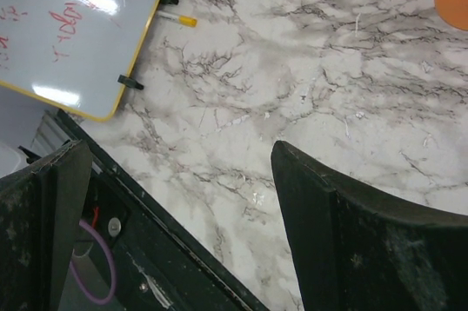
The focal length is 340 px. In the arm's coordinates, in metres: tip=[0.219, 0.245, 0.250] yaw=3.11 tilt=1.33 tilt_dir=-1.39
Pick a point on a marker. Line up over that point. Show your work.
Marker: pixel (188, 21)
Spot straight below the gripper: (354, 196)
Error right in the image ≈ -0.186 m
Error up in the image ≈ 0.274 m
Image right, in the arm's axes = (cos(yaw), sin(yaw)) = (cos(3.11), sin(3.11)) = (-1.000, 0.032)
Image up, in the arm's axes = (-sin(yaw), cos(yaw)) = (-0.032, -1.000)
Move = error right × image right + error up × image up = -0.186 × (-1.000, 0.032) + 0.274 × (-0.032, -1.000) = (0.177, -0.280) m
Goal = tip + move = (0.219, 0.245) + (0.177, -0.280) = (0.396, -0.035) m
Length of the move = √(0.177² + (-0.280)²) = 0.331 m
Lined up to begin with (within 0.02 m)? 0.331 ≥ 0.02, so no
